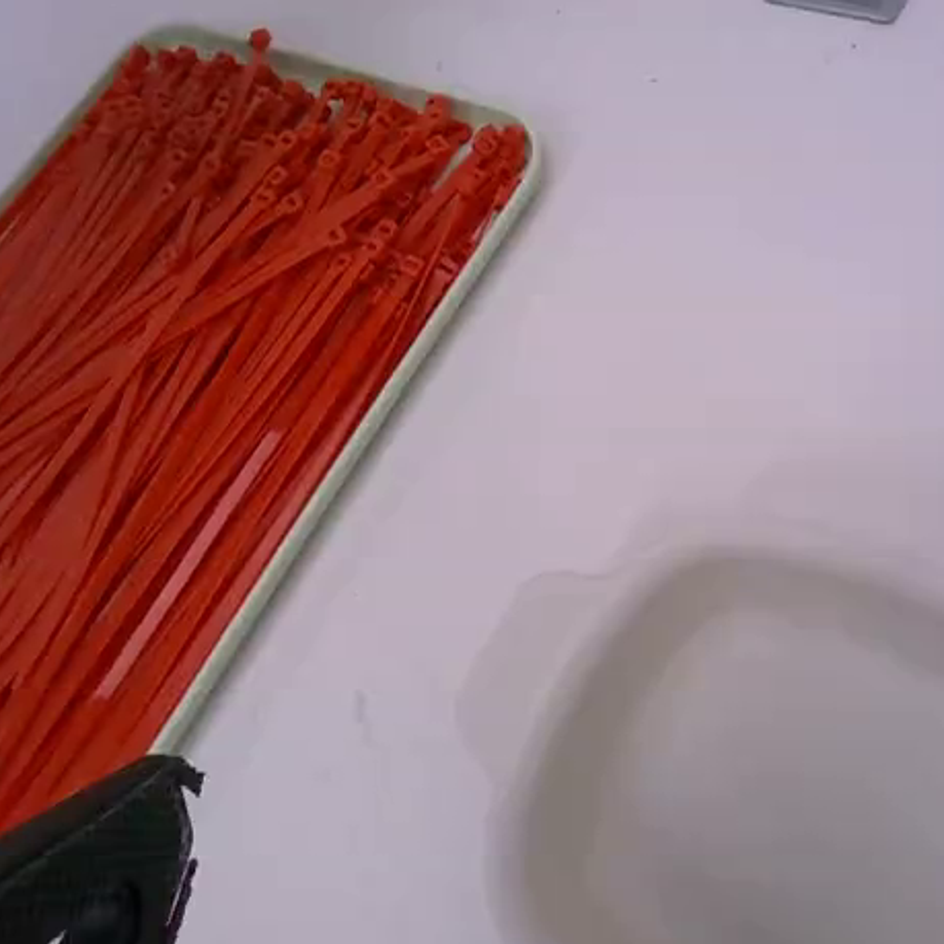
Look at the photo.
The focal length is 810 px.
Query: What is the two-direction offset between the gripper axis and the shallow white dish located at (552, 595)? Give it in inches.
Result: left: 0.4, then down: 3.0
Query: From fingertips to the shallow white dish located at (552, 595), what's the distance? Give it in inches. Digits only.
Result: 7.2
